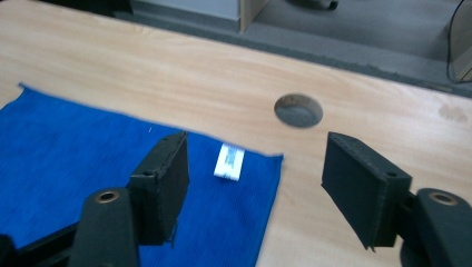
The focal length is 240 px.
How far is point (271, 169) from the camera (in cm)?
20.5
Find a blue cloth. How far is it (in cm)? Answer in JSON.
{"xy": [74, 147], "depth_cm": 22.5}
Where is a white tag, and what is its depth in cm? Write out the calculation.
Position in the image: (232, 154)
Opposite edges: (219, 159), (241, 165)
Apparent size = √((241 - 219)² + (165 - 159)²) = 23 px
Real size ≈ 2.0 cm
Depth = focal length · real size / apparent size = 240 · 2.0 / 23 = 20.9 cm
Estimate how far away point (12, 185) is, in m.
0.201
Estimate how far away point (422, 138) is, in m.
0.225
